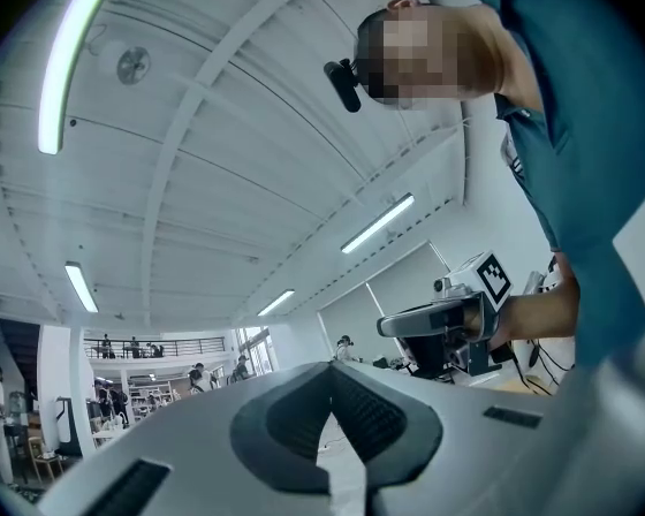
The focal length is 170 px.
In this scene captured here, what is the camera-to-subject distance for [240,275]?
107.74 inches

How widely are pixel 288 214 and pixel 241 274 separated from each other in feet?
4.526

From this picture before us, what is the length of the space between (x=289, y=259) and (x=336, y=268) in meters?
1.337

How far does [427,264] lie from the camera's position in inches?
131.55

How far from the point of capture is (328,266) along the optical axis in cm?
358.9

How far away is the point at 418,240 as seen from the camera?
11.239 feet

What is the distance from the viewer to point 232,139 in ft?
3.806

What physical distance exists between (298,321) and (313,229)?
351.8 centimetres

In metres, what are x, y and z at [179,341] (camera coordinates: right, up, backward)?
(-6.402, -3.566, -5.943)

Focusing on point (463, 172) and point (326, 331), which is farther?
point (326, 331)

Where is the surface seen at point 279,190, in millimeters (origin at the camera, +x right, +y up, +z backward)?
(-445, 701, -1738)

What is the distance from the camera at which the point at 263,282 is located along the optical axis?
3.154 meters

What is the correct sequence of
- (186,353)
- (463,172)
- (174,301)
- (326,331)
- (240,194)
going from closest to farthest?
(240,194) < (463,172) < (174,301) < (326,331) < (186,353)

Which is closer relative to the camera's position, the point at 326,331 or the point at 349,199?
the point at 349,199

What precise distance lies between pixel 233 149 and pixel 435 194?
3099mm

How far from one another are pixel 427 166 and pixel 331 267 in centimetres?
254.0

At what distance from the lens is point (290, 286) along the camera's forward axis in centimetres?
370.2

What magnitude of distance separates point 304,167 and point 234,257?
153.5cm

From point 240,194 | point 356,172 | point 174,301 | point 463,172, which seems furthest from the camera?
point 174,301

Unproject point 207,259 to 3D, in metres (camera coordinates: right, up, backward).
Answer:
(-1.546, -0.001, -2.123)

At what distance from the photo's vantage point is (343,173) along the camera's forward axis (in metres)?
1.831

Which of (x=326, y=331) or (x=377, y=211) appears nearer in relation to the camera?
(x=377, y=211)

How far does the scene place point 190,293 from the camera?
2.547 metres
